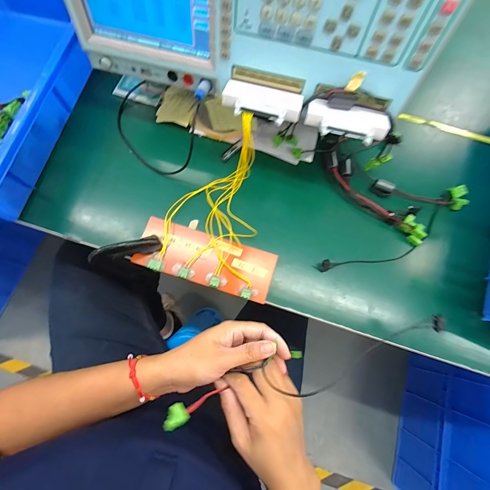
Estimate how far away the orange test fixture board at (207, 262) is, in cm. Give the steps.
Endpoints: (142, 236), (272, 277)
True span ≈ 19.6 cm
Span in the image = sqrt((272 - 142)^2 + (277 - 236)^2) = 136 px
Focal length ≈ 260 px
Depth = focal length * true span / span in the image = 260 * 19.6 / 136 = 37.5 cm
